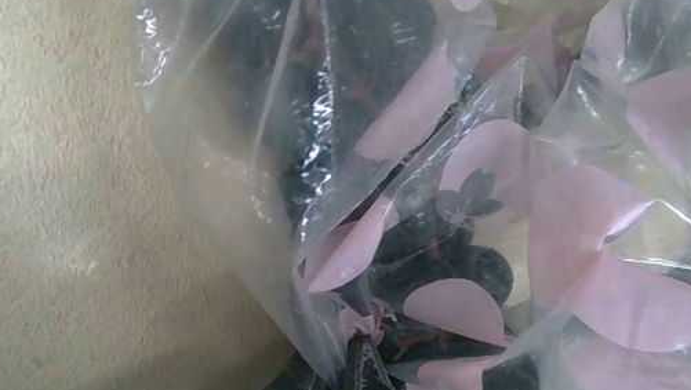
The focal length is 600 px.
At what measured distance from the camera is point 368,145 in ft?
0.418

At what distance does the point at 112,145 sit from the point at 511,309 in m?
0.089

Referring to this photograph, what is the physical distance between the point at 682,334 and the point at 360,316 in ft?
0.217

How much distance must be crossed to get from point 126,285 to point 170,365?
0.021m

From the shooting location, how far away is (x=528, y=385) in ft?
0.406

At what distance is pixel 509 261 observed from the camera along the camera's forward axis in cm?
13.2

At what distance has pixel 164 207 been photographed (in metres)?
0.123

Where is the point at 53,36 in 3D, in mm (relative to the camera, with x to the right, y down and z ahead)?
(-50, -27, 106)

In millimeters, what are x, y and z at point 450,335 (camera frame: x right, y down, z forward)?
(24, 33, 135)

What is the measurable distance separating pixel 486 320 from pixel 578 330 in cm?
2.0

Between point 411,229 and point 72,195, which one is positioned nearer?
point 72,195

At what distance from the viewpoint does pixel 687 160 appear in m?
0.121

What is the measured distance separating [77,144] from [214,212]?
30mm

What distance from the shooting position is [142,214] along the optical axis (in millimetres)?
120

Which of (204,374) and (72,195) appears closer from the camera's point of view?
(72,195)

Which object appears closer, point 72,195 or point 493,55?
point 72,195

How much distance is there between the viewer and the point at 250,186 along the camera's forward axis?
0.126m

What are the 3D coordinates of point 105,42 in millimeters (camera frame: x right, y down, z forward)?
(-43, -27, 112)

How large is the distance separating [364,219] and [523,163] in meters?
0.037

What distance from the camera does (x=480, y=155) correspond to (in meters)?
0.130

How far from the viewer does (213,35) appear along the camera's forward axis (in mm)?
119
